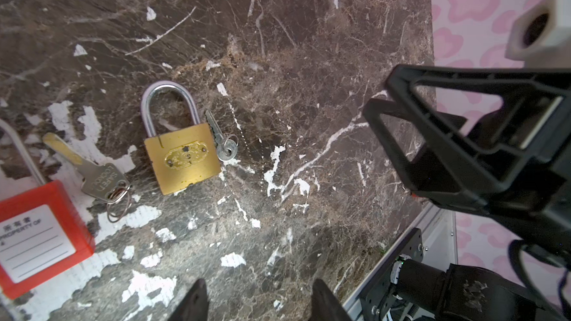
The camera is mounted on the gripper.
If you pan a magnifier downward starting at the photo's top edge, which of the shackle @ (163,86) or the small key @ (105,180) does it pass over first?
the shackle
If this photo were rotated a full 360 degrees, would the orange lock end up to the right or left of the brass padlock?
left
Measuring in pixels up from the bottom edge of the photo, is the orange lock at a lesser height than the shackle?
yes
Which way, rightward or leftward in the camera's view, must the orange lock be slid to knock into the shackle?
rightward
Turn the image upside down: which of the orange lock or the brass padlock would now appear higher?
the orange lock
